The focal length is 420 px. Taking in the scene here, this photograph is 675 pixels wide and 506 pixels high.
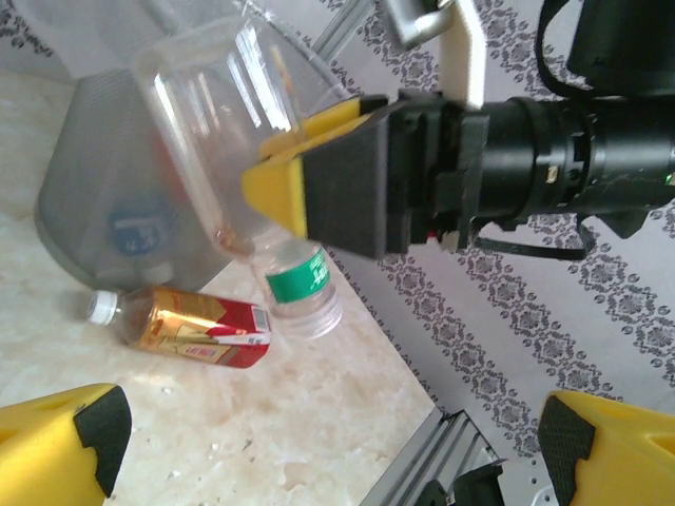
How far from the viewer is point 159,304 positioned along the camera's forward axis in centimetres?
39.2

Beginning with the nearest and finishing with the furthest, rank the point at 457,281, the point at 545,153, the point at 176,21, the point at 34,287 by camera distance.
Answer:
1. the point at 545,153
2. the point at 176,21
3. the point at 34,287
4. the point at 457,281

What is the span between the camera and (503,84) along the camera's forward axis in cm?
69.2

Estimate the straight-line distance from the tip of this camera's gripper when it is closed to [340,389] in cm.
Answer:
51.5

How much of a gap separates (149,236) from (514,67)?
0.63 meters

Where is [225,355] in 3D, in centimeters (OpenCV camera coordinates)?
(-11.3, 10.7, 44.6)

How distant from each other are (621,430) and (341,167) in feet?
0.40

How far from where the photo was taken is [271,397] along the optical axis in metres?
0.49

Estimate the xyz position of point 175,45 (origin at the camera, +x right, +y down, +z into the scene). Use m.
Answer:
(-0.068, -0.092, 0.180)

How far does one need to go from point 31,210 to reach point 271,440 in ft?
1.17

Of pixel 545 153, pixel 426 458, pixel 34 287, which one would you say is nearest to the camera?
pixel 545 153

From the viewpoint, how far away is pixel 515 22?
67.3cm

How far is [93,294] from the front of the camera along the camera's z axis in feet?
1.40

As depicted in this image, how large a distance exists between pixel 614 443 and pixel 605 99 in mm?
179

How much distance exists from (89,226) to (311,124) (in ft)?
0.90

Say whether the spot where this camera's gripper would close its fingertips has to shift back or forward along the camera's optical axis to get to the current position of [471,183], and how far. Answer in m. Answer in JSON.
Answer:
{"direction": "forward", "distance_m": 0.072}

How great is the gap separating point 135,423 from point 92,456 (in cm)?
33.5

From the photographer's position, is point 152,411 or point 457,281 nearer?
point 152,411

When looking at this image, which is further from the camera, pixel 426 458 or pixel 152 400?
pixel 426 458

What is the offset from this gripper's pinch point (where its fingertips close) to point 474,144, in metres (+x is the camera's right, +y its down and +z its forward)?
(0.054, -0.077, 0.064)

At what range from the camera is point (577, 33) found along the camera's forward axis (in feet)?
0.59

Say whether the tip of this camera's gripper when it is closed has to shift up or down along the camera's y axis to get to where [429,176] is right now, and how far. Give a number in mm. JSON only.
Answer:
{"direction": "up", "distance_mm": 67}

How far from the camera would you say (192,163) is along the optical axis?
0.19 meters

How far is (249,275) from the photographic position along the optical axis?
2.006 feet

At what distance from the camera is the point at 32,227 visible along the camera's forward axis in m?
0.42

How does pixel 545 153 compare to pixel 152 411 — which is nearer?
pixel 545 153

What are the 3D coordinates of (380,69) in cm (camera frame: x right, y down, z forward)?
(9.7, -36.6, 80.8)
